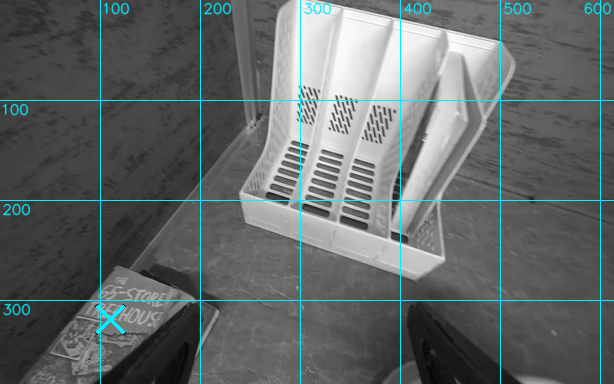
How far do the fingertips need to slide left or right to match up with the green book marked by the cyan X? 0.248 m to the left
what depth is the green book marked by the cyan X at 0.274 m
